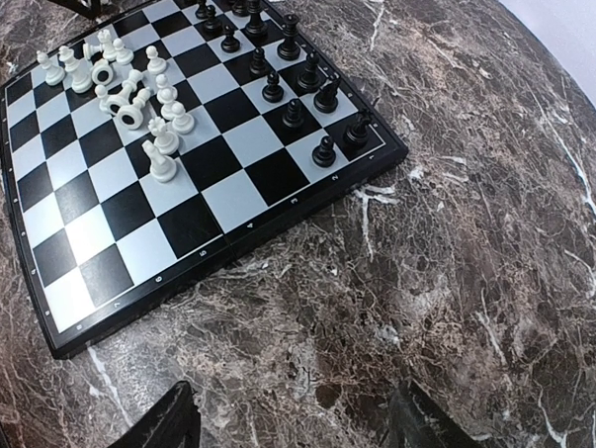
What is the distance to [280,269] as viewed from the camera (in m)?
0.21

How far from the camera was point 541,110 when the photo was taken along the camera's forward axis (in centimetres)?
28.7

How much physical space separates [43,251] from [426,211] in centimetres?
27.4

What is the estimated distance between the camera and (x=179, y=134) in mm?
222

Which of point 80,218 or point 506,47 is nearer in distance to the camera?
point 80,218

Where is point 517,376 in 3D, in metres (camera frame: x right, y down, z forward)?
(0.166, 0.114, 0.201)

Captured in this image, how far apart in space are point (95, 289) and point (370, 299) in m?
0.18

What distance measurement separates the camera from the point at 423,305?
8.43 inches

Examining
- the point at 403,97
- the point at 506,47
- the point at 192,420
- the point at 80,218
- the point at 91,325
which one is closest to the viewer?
the point at 192,420

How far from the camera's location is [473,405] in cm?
19.3

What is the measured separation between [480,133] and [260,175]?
0.657 ft

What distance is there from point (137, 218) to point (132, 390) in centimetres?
11.2

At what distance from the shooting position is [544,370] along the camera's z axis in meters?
0.20

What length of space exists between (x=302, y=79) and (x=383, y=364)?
0.20 m

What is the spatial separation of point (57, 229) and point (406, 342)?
248 mm

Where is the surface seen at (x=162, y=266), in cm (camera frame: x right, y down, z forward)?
(-8.2, 2.6, 19.3)

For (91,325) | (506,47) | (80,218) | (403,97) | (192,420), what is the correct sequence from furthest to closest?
1. (506,47)
2. (403,97)
3. (80,218)
4. (91,325)
5. (192,420)

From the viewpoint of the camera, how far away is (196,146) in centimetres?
22.0

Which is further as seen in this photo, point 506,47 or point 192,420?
point 506,47

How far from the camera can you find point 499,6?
0.35m

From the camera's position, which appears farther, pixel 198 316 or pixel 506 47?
pixel 506 47

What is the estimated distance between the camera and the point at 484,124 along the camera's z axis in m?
0.27

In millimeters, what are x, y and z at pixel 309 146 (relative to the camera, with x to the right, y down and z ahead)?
(8, -52, 226)
